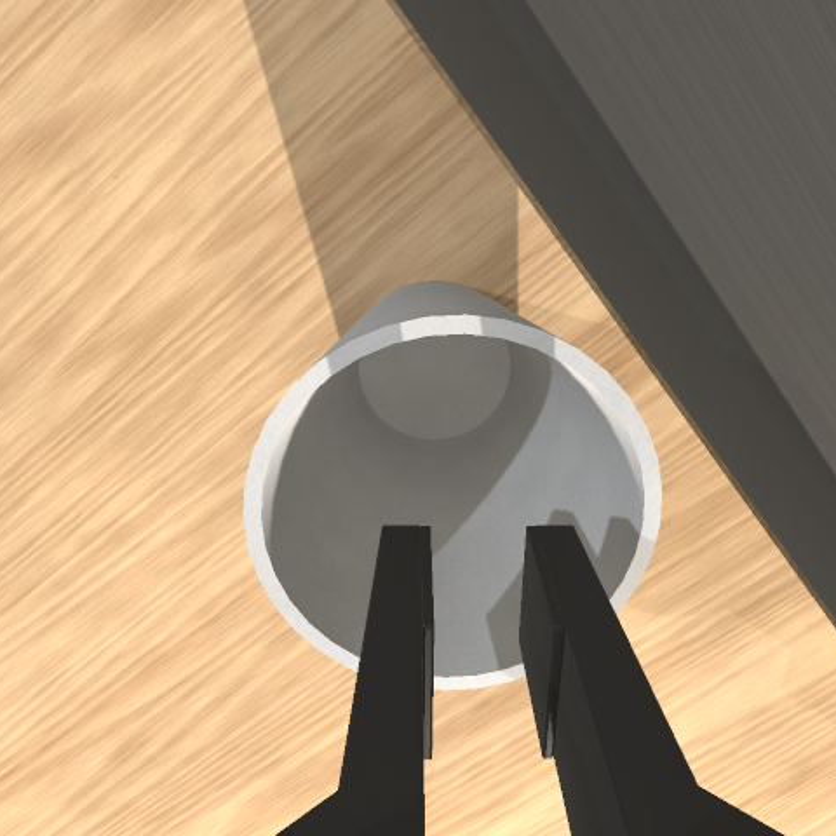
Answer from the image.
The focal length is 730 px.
Operator: Needed: the hand-frame displacement taking the fingertips to the spot at (x=6, y=730). Answer in m.
Robot: Left: 0.153 m, down: 0.124 m and forward: 0.099 m
Operator: Give me the in-plane correction for aiming the gripper at the spot at (x=140, y=33). Answer in m.
Robot: Left: 0.077 m and up: 0.091 m
Operator: Compute the distance from the fingertips to the cup. Answer in m.
Robot: 0.083 m
Operator: i need the depth for the spot at (x=140, y=33)
Answer in m.
Robot: 0.180 m
